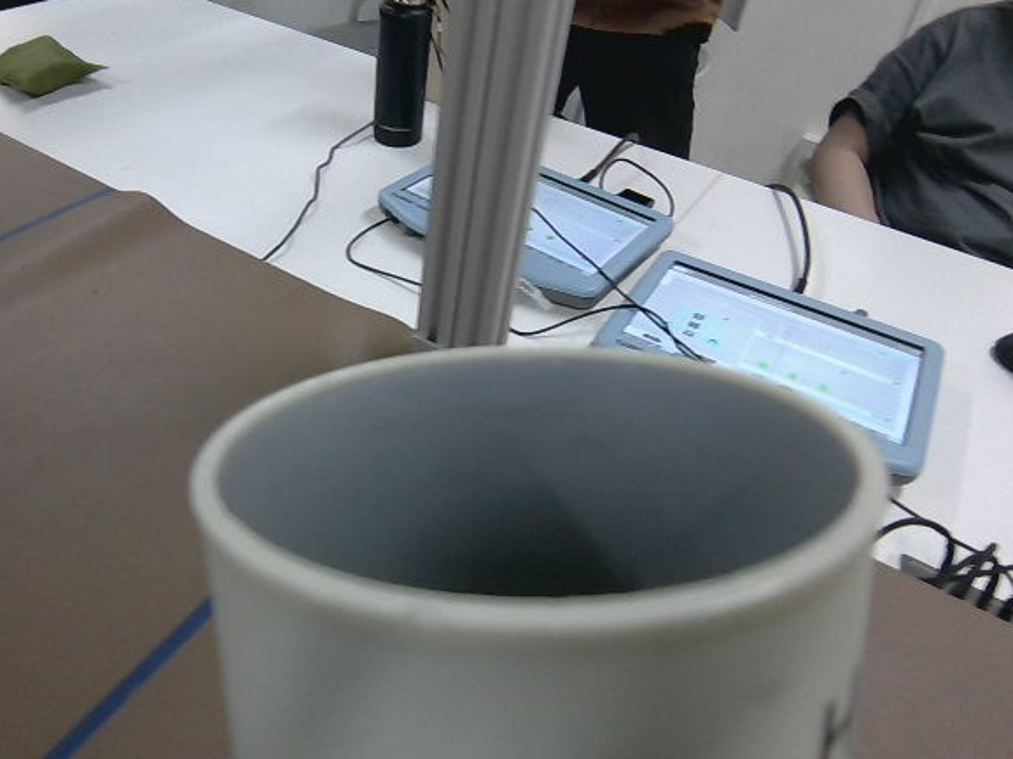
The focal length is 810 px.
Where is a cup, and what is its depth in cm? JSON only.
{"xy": [482, 553], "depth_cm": 14.8}
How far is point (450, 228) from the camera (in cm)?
52.1
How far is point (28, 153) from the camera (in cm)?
80.3
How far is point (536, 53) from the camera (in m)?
0.433
